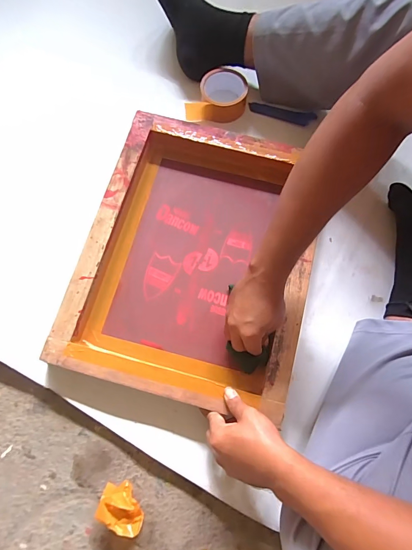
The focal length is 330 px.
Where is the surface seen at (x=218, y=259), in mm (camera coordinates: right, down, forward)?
(22, -28, 579)

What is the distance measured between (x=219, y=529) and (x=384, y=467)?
0.850 feet

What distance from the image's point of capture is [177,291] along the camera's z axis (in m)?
0.560

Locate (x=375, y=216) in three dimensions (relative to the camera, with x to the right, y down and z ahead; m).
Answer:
(0.307, -0.106, 0.588)

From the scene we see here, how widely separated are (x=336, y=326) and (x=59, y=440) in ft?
1.584

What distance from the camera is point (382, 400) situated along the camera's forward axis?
43.2cm

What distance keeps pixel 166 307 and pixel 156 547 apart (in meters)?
0.349

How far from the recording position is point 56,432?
51.2 centimetres

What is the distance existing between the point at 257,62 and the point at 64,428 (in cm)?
72.9

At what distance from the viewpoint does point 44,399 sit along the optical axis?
521mm

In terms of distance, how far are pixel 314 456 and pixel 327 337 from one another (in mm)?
195

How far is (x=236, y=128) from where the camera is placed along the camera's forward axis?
2.151 feet

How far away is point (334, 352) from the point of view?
0.548m

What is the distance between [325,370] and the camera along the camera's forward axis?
54.1 cm

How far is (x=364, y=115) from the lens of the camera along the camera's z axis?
33.4cm

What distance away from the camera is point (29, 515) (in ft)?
1.572

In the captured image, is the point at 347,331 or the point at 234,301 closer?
the point at 234,301

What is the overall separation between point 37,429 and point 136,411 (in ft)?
0.513

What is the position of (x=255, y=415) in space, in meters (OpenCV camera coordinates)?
(0.065, 0.185, 0.428)

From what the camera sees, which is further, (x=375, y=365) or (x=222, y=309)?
(x=222, y=309)
